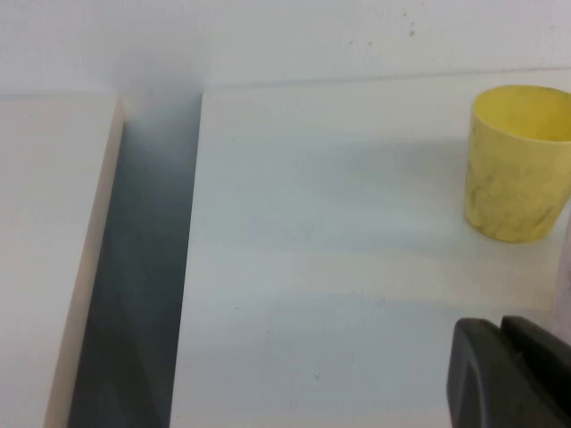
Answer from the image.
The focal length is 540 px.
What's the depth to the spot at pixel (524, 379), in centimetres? Its depth is about 8.5 centimetres.
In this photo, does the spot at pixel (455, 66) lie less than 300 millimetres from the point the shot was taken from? no
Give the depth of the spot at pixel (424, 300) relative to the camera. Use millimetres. Around 332 millimetres.
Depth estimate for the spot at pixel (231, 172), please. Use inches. Roughly 17.9 inches from the viewpoint.
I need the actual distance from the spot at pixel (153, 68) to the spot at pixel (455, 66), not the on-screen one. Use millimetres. Roughly 324 millimetres in a straight line.
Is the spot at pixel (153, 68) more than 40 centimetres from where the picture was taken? yes
